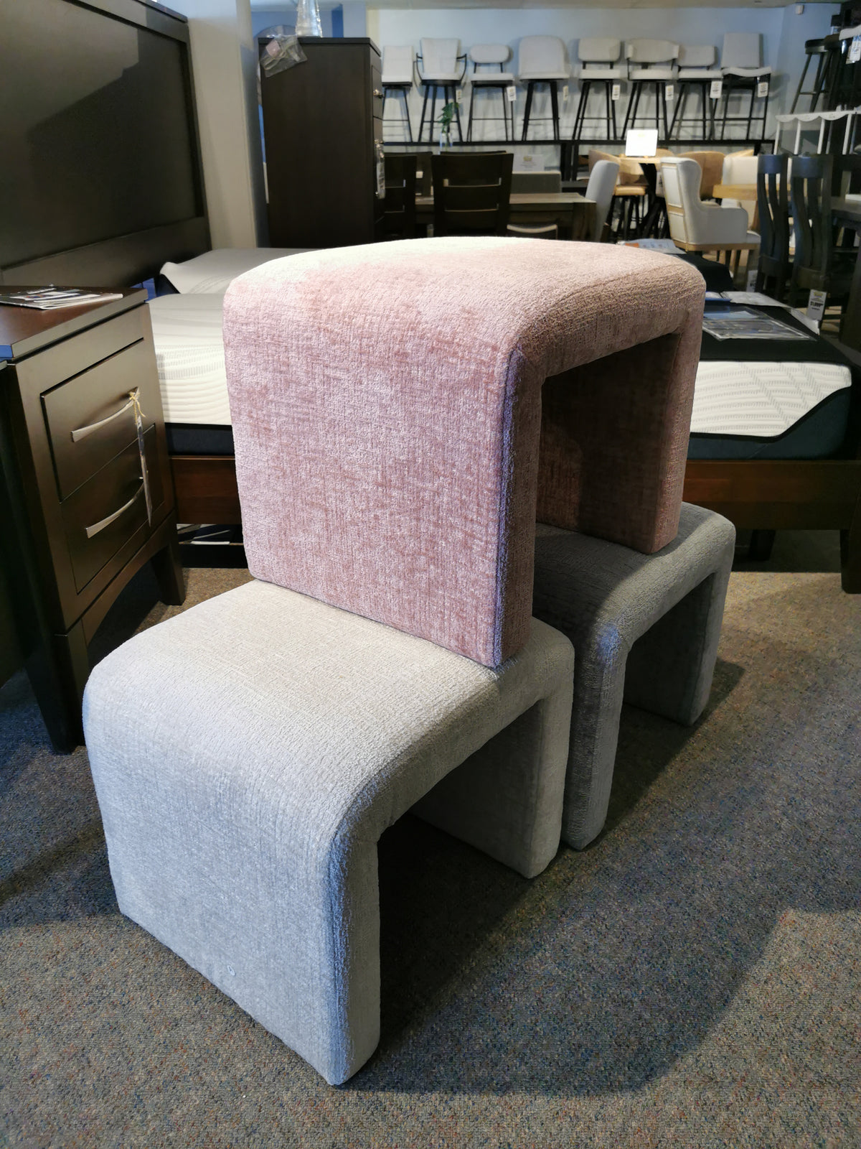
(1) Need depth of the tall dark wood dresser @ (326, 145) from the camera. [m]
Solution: Approximately 4.107 m.
